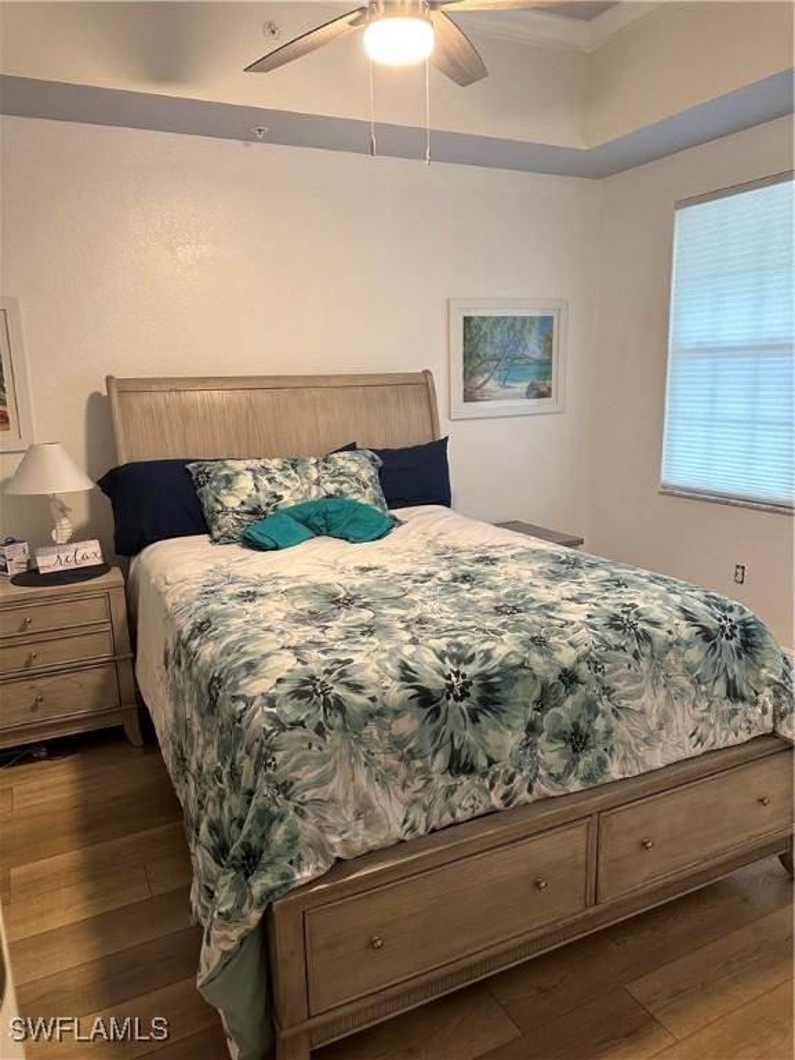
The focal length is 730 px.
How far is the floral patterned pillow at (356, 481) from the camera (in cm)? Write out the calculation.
Opposite edges: (322, 457), (387, 511)
Actual size ≈ 36.8 cm
Size in the image = √((387 − 322)² + (511 − 457)²) = 85 px
Distance = focal length × actual size / size in the image = 730 × 36.8 / 85 = 316.0 cm
